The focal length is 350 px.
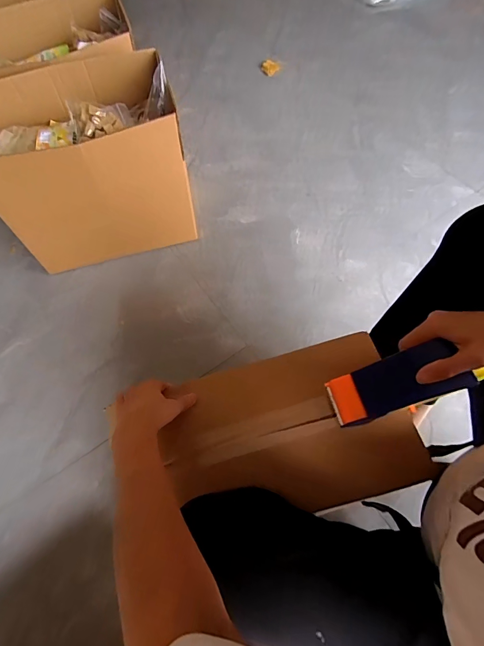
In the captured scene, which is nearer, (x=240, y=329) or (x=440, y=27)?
(x=240, y=329)

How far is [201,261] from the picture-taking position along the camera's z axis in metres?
0.884

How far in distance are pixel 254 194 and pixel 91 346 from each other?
603 mm

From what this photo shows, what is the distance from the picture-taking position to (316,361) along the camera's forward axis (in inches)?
20.28

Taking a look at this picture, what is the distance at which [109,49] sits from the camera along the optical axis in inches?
26.99

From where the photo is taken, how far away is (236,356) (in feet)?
2.616

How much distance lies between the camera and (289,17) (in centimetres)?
137.4

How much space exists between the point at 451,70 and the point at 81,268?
1.365 meters

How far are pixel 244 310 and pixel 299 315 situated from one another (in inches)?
5.15

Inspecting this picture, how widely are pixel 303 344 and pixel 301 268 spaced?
0.686 ft

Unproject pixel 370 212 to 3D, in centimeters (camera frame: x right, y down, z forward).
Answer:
(33.5, -29.8, 97.1)

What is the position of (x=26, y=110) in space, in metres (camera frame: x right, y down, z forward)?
(-0.468, -0.461, 0.701)

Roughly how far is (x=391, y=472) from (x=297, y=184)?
2.592 ft

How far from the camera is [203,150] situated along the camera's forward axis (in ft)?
3.552

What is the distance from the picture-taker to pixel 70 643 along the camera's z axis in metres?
0.568

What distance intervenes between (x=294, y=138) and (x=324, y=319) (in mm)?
613

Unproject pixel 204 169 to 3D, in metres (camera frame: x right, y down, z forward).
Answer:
(-0.123, -0.464, 1.040)

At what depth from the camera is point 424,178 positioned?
1.026m

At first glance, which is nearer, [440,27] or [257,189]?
[257,189]

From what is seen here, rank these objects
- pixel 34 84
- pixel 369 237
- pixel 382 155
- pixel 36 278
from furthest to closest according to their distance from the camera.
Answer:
1. pixel 382 155
2. pixel 369 237
3. pixel 36 278
4. pixel 34 84

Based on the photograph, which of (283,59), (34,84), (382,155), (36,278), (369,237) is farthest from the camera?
(283,59)

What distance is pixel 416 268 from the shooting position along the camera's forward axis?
2.980ft

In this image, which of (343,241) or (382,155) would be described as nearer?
(343,241)
